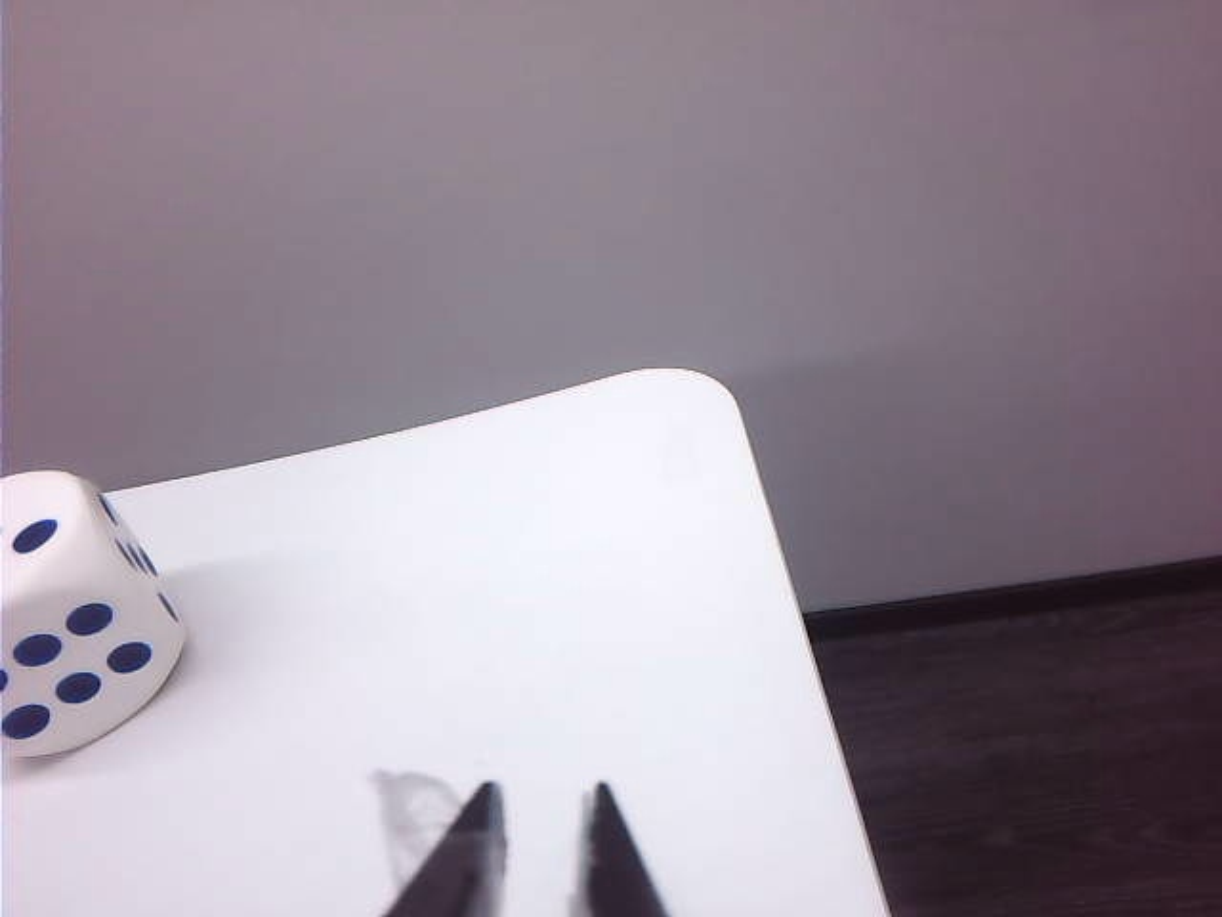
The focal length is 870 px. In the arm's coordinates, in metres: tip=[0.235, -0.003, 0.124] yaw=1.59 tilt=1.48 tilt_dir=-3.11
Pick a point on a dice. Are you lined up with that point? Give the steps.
Dice: at (67, 614)
Where the gripper would land if lowered vertically: below the picture
Gap right in the picture ~ -0.221 m
Gap up in the picture ~ 0.164 m
Picture right, in the arm's axes = (cos(yaw), sin(yaw)) = (cos(1.59), sin(1.59)) = (-0.019, 1.000)
Picture up, in the arm's axes = (-sin(yaw), cos(yaw)) = (-1.000, -0.019)
Move = gap right * picture right + gap up * picture up = -0.221 * (-0.019, 1.000) + 0.164 * (-1.000, -0.019) = (-0.160, -0.224) m
Target = tip + move = (0.235, -0.003) + (-0.160, -0.224) = (0.075, -0.227) m
Length of the move = sqrt((-0.160)**2 + (-0.224)**2) = 0.275 m
Lined up (within 0.02 m)? 0.275 >= 0.02, so no
